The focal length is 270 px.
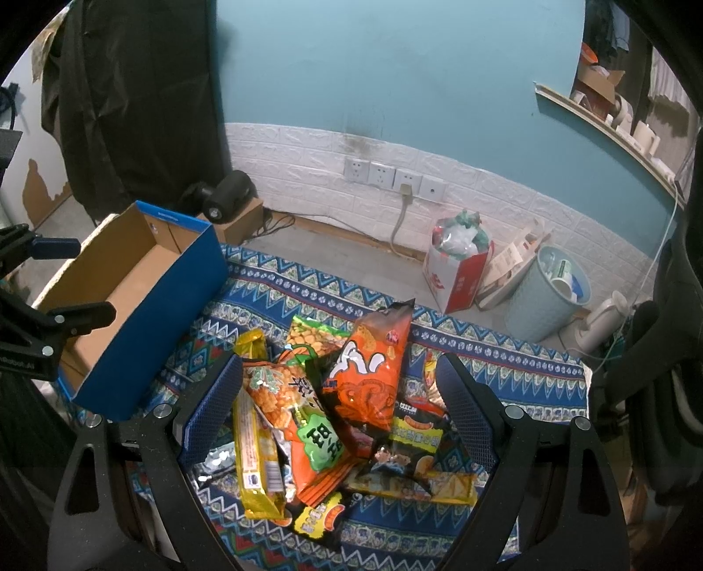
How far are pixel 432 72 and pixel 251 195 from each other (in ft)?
2.679

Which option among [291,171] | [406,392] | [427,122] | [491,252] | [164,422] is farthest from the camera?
[291,171]

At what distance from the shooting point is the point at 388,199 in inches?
34.02

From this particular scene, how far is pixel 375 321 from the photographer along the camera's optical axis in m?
0.293

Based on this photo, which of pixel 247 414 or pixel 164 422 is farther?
pixel 247 414

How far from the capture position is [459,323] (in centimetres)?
36.8

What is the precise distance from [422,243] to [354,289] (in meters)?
0.625

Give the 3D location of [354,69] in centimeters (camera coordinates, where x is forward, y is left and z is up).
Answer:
(58.0, -3.8, 59.8)

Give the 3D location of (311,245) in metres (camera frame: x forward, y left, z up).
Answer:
(1.009, 0.110, 0.144)

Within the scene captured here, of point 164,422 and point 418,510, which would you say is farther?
point 418,510

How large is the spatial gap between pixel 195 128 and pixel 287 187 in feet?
1.387

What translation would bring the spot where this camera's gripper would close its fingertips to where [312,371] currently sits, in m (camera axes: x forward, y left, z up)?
(0.151, 0.032, -0.057)

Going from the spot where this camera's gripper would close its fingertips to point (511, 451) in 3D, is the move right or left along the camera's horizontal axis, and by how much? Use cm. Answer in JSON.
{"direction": "right", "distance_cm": 4.4}

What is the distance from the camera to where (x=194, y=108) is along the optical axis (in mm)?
670

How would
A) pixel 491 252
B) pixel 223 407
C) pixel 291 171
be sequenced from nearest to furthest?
1. pixel 223 407
2. pixel 491 252
3. pixel 291 171

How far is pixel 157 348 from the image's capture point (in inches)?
11.57

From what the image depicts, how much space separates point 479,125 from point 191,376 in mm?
839

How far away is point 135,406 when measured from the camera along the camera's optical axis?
0.262 metres

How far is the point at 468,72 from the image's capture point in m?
0.476

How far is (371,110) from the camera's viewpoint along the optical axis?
66.5 cm

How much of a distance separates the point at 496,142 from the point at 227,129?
928mm

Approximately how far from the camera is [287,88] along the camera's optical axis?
683mm

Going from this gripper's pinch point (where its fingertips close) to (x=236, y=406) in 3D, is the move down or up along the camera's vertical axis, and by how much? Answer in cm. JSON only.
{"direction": "down", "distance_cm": 8.2}

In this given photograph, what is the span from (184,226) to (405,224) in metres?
0.728

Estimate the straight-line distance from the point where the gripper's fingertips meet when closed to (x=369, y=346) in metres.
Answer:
0.154

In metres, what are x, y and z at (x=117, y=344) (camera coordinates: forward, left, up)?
(0.221, 0.249, -0.068)

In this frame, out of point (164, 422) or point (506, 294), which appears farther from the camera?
point (506, 294)
